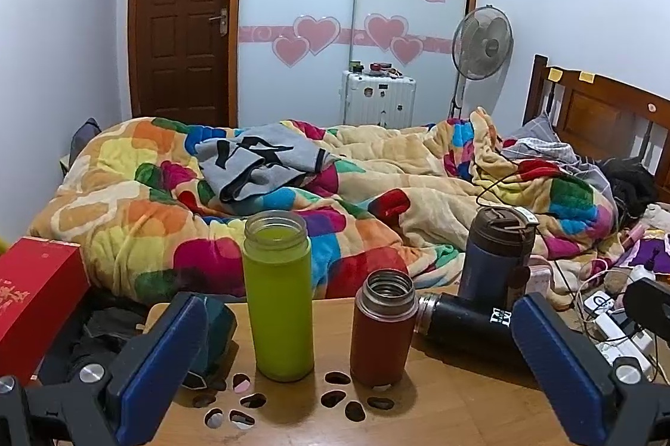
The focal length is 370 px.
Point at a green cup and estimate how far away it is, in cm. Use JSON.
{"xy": [280, 296], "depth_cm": 30.4}
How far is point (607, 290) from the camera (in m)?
0.778
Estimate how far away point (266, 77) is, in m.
2.150
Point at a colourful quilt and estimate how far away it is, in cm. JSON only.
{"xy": [300, 200], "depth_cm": 81.6}
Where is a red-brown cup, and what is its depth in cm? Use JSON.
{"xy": [382, 328], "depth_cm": 31.7}
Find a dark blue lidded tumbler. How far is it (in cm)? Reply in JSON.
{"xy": [494, 263], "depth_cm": 40.0}
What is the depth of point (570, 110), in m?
1.466
